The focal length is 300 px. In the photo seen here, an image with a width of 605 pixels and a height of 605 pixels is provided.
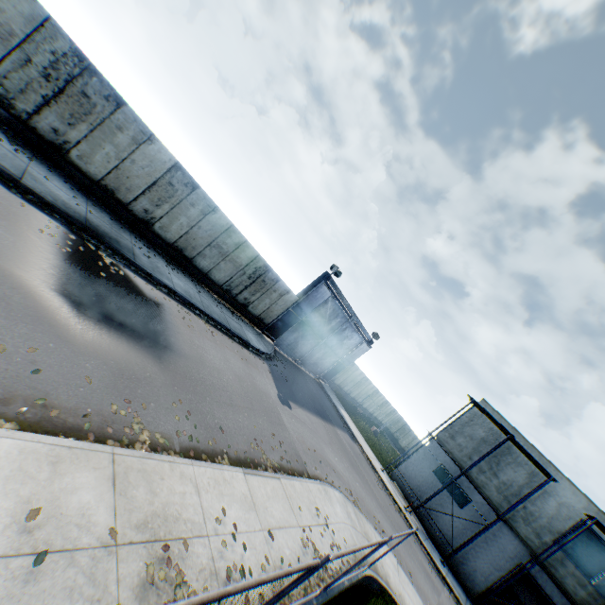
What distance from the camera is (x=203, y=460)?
23.3 feet

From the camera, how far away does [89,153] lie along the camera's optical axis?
10930mm

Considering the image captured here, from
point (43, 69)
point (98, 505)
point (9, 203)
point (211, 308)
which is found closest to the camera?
point (98, 505)

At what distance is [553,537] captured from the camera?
1964 cm

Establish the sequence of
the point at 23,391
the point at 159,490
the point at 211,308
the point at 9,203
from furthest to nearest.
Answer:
1. the point at 211,308
2. the point at 9,203
3. the point at 159,490
4. the point at 23,391

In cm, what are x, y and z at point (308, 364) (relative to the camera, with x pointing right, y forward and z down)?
(53, 2592, 531)

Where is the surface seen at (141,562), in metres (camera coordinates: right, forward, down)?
(-2.25, 4.21, 3.63)

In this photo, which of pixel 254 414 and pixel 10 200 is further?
pixel 254 414

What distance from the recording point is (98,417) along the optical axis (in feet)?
18.0

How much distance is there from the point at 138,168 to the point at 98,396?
9.66 metres

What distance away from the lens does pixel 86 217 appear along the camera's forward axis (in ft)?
33.1

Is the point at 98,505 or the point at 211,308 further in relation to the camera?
the point at 211,308

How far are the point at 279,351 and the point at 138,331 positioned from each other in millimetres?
14612

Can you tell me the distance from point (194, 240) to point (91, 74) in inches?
266

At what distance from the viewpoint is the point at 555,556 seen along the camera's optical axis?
19.2 metres

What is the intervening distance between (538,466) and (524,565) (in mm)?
6941

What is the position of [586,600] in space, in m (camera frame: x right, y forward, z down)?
(16.73, 17.81, 17.56)

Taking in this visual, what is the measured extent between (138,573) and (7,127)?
506 inches

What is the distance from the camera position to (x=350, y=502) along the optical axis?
12789 millimetres

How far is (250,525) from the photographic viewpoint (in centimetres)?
661

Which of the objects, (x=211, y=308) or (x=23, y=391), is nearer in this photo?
(x=23, y=391)

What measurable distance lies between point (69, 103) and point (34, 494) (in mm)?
11702

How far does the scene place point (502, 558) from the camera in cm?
2028
